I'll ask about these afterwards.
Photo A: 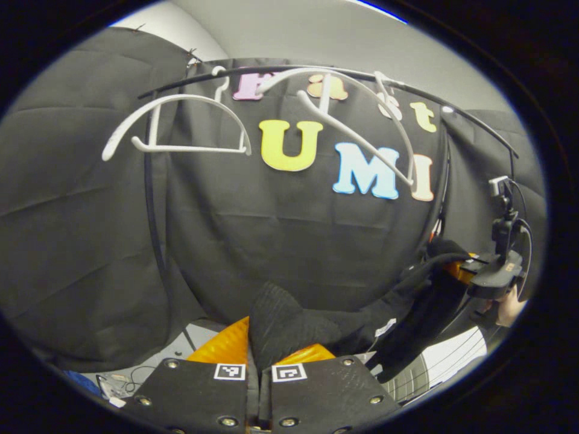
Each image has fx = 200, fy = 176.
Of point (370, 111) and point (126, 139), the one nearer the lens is point (126, 139).
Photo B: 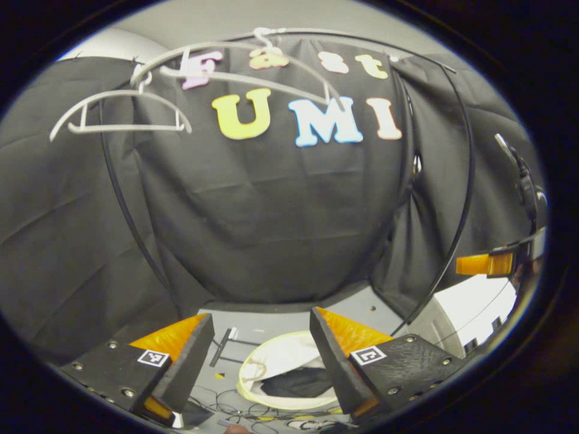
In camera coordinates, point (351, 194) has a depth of 97.6 cm.
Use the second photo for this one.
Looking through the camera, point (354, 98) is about 79.3 cm away.
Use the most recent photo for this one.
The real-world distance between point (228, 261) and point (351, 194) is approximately 81.1 cm.
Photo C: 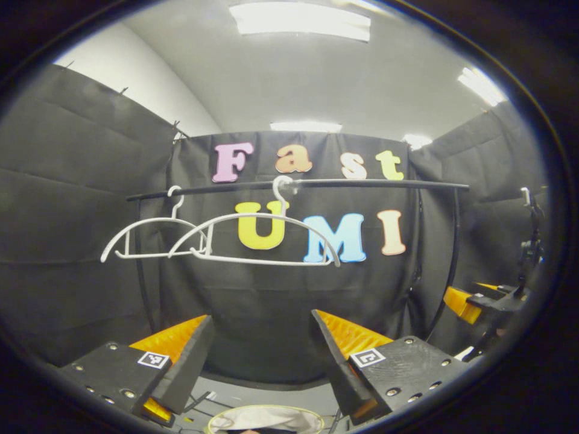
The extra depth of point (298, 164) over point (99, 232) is 63.5 cm.
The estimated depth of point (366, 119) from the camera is 254.6 cm.
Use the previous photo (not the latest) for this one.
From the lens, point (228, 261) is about 105.7 cm away.
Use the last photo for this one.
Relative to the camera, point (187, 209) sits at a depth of 110.9 cm.
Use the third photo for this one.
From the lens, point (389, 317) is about 95.5 cm away.
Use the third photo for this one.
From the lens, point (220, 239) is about 105.7 cm away.
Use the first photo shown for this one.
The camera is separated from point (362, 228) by 96.5 cm.
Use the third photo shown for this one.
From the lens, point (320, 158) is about 118.7 cm away.
